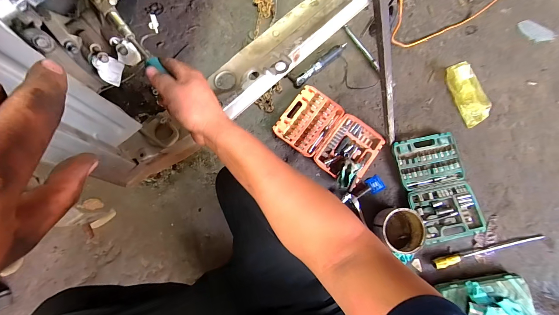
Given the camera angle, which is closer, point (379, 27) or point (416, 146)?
point (379, 27)

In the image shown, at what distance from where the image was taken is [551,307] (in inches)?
35.89

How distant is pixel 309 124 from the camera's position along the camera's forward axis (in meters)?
1.016

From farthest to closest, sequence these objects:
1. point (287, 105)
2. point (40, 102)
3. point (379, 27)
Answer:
point (287, 105)
point (379, 27)
point (40, 102)

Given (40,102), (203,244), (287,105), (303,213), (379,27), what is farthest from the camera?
(287,105)

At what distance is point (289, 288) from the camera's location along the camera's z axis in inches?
18.53

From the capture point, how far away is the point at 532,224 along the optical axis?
3.233 ft

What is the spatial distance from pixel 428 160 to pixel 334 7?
72.1 cm

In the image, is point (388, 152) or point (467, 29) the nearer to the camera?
point (388, 152)

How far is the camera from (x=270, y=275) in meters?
0.482

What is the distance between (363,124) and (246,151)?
77.7 centimetres

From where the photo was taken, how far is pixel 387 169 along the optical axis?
999 mm

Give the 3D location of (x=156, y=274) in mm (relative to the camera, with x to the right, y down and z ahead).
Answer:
(-441, 417, 910)

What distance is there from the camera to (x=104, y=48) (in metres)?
0.433

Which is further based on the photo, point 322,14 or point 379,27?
point 379,27

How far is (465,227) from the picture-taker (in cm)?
93.5

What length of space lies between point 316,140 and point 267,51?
519 mm

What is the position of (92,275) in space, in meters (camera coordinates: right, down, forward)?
(-0.659, 0.416, 0.898)

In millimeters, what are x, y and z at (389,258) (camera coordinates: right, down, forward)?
(135, 124, 312)

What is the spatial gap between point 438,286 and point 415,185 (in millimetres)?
366

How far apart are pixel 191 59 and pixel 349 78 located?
2.245 ft

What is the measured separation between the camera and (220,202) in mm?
549

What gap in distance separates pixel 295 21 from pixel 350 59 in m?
0.609
